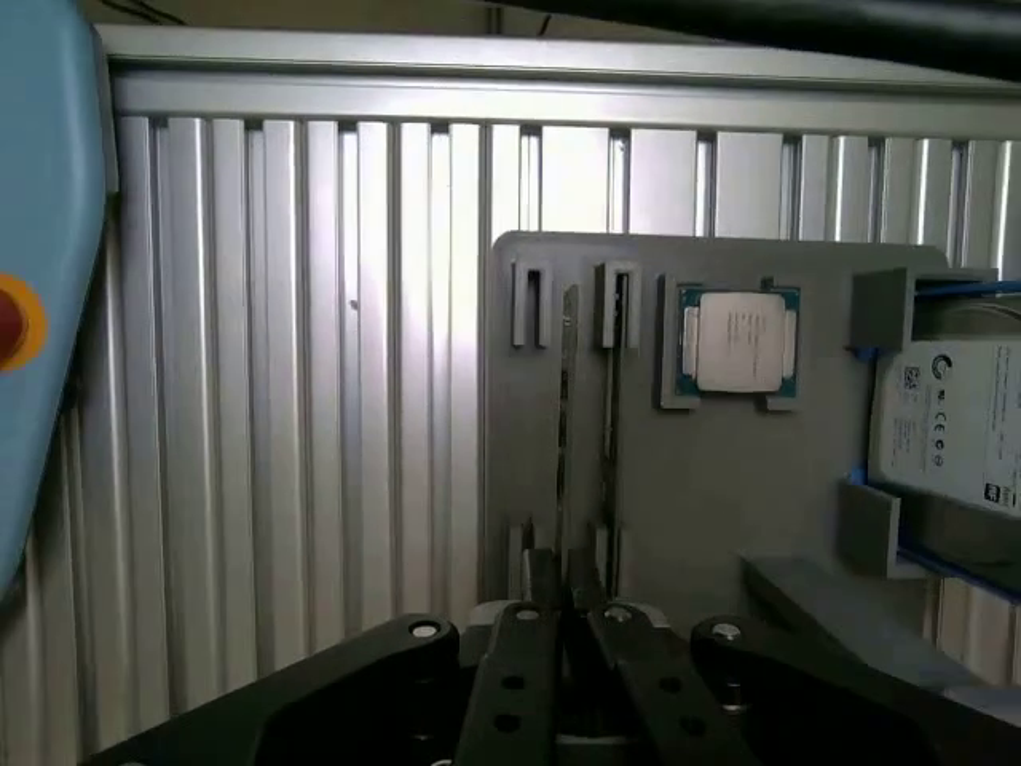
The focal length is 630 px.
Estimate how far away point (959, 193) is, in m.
0.292
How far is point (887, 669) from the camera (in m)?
0.181
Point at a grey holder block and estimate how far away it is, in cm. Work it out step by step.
Position in the image: (870, 511)
Edges: (882, 490), (882, 576)
Apparent size = 576 − 490 = 86 px
True size ≈ 3.5 cm
Distance from the camera = focal length × true size / apparent size = 630 × 3.5 / 86 = 25.6 cm
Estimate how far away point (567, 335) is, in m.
0.275
